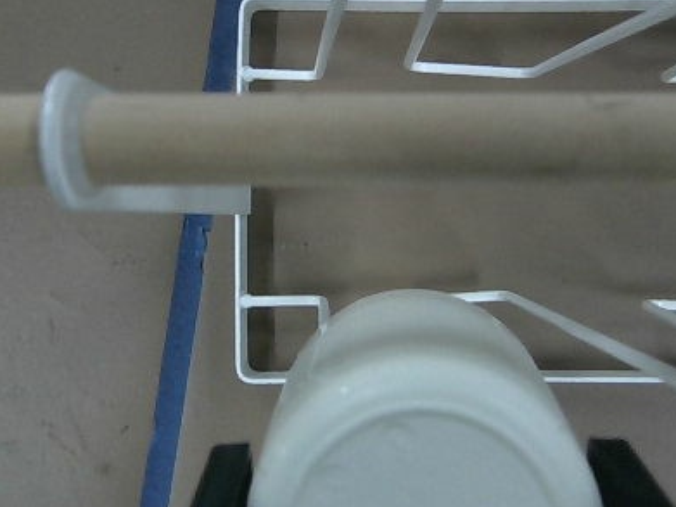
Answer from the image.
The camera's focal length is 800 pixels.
The estimated depth of pixel (234, 206) from the camera is 10.7 inches.
The estimated depth of pixel (669, 305) from the camera is 10.9 inches.
The estimated depth of pixel (479, 118) from the camera is 4.3 inches.
The estimated depth of pixel (89, 182) from the camera is 4.4 inches.
